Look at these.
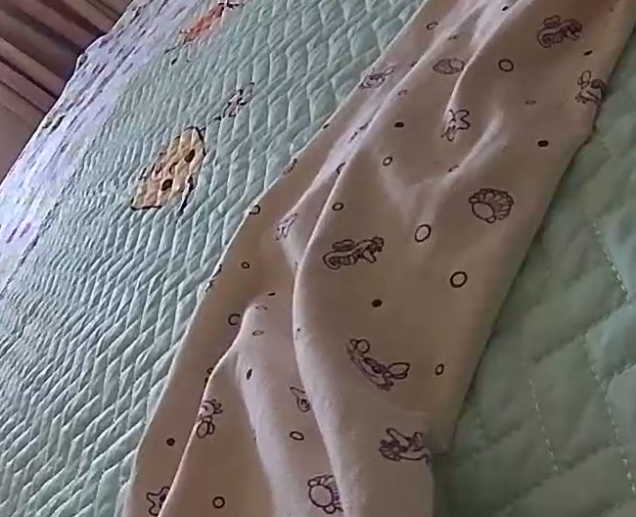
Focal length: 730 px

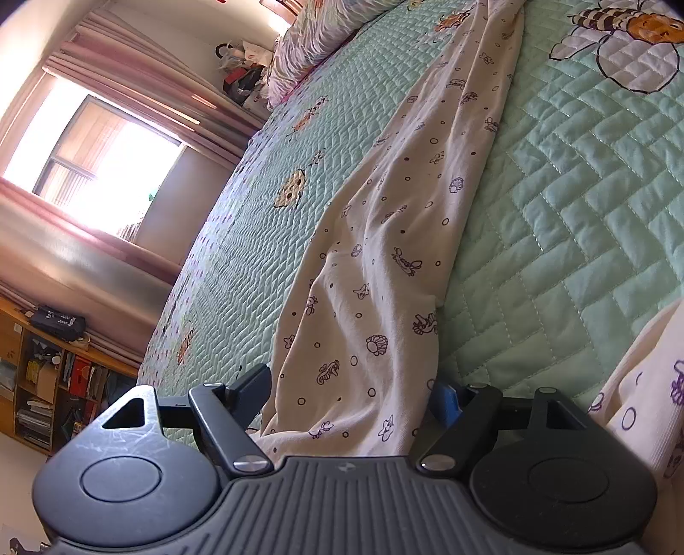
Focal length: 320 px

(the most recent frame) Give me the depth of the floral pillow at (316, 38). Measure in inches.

35.1

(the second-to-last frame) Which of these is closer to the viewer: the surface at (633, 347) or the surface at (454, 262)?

surface at (633, 347)

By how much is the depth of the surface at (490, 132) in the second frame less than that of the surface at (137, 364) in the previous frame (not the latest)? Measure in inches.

6.9

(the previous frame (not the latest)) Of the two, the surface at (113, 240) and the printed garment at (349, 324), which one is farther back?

surface at (113, 240)

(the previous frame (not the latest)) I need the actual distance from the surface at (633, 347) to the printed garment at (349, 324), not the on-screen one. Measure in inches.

3.0

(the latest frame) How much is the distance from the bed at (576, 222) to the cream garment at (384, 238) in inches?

3.9

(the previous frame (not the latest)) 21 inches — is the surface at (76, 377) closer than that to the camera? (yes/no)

yes

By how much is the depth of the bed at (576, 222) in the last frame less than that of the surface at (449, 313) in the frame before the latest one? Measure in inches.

3.1

